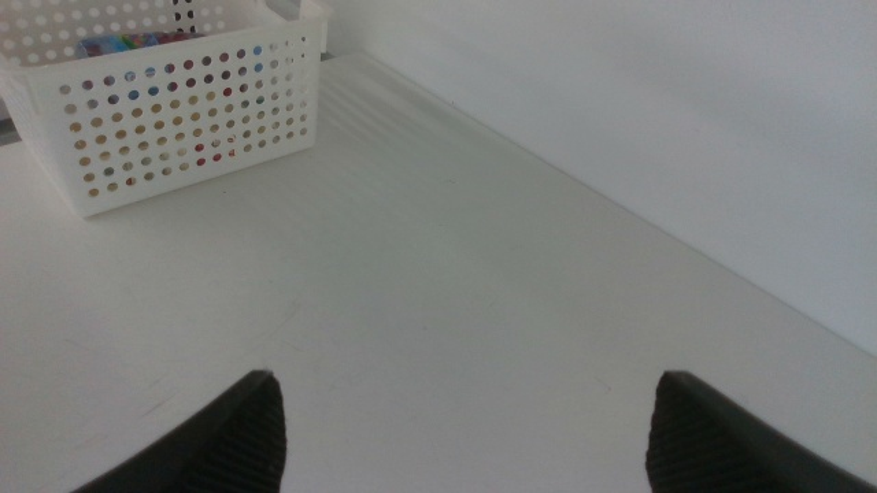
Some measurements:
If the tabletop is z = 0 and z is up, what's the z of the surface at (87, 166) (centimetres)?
5.7 cm.
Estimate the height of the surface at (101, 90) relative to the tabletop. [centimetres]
12.1 cm.
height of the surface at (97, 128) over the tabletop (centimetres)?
8.9 cm.
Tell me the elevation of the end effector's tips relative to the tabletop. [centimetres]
25.4 cm.
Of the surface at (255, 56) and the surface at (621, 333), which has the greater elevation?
The surface at (255, 56).
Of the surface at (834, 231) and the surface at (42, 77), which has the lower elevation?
The surface at (834, 231).
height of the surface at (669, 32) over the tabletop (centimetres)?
17.8 cm.
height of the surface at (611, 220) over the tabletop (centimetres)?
0.0 cm.
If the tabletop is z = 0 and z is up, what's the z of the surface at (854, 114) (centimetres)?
17.3 cm.
